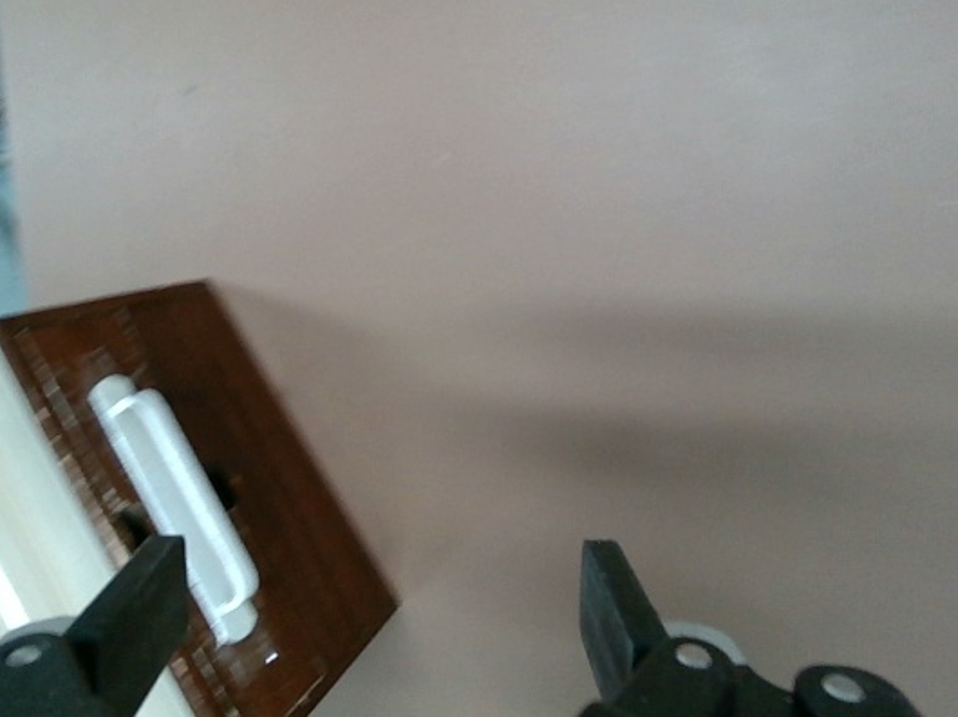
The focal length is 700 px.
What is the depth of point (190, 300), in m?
0.63
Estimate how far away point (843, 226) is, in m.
0.44
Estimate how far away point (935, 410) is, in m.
0.44
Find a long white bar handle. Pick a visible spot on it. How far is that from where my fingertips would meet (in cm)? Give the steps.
Where the fingertips would meet: at (377, 517), depth ≈ 16.3 cm
Long white bar handle: at (176, 504), depth ≈ 48.2 cm
Ahead = object depth − fingertip depth = 48.2 − 16.3 = 31.9 cm
Right of the fingertips ≈ -16.3 cm
Down from the fingertips ≈ 9.4 cm
Straight-line distance = √(ahead² + right² + down²) = √(31.9² + (-16.3)² + 9.4²) = 37.0 cm
